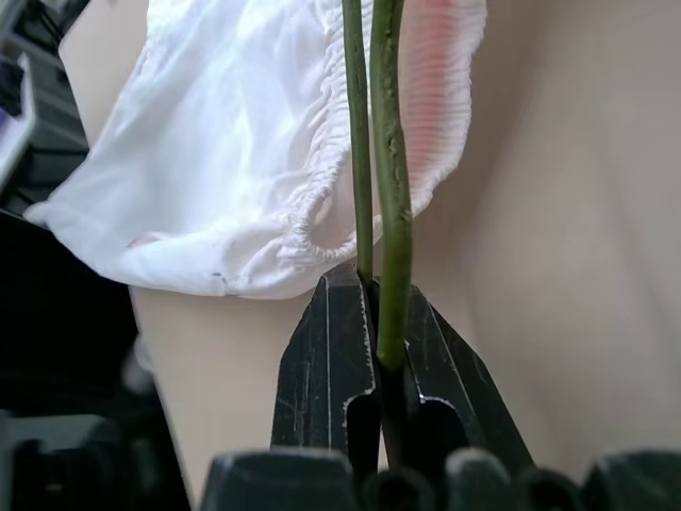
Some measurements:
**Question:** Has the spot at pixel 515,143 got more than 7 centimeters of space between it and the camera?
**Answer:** Yes.

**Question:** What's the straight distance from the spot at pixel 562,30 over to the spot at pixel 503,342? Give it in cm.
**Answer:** Close to 10.7 centimeters.

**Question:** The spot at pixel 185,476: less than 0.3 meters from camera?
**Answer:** Yes.

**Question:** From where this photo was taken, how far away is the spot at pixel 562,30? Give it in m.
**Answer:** 0.142 meters from the camera.

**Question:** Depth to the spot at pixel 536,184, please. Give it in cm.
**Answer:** Looks like 13.8 centimeters.

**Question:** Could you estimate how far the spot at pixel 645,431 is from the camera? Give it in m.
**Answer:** 0.106 meters, roughly.

